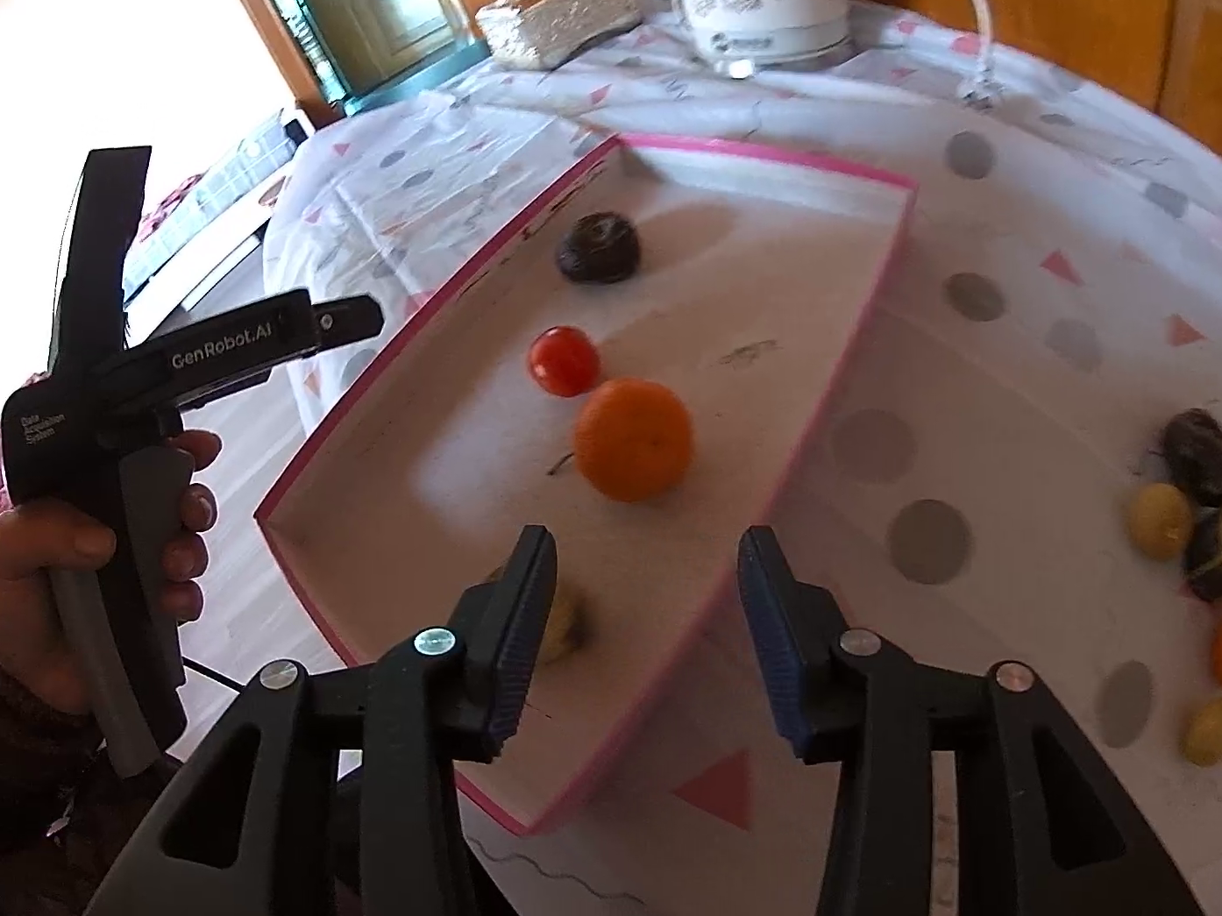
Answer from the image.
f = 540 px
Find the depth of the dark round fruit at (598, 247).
24.2 centimetres
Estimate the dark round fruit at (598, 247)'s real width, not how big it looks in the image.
4.0 centimetres
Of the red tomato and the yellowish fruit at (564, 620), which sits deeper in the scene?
the red tomato
